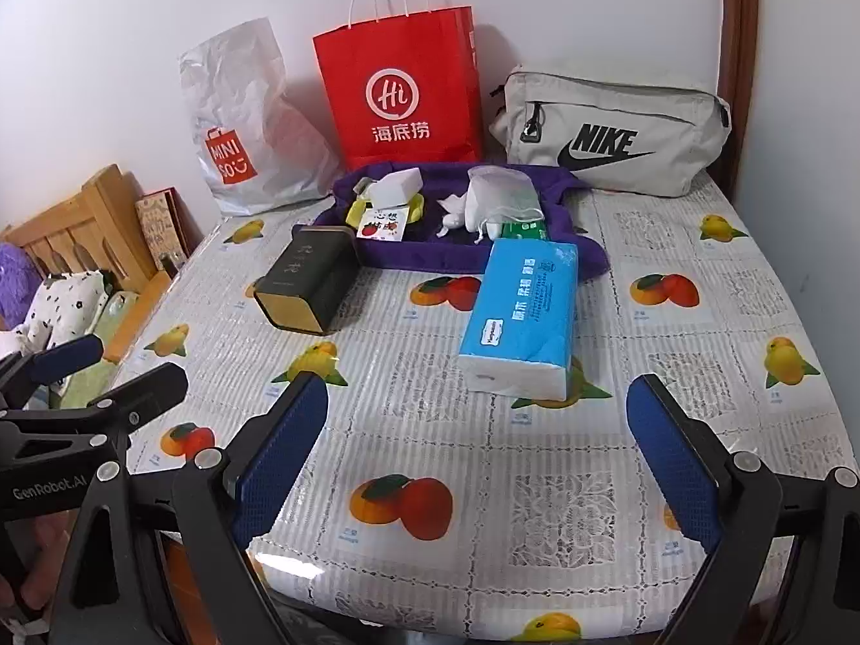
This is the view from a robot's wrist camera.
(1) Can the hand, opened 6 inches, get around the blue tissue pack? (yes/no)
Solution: yes
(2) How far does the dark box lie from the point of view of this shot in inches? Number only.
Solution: 14.9
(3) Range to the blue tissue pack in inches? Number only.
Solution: 12.3
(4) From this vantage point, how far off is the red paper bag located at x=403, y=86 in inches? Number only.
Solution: 21.4
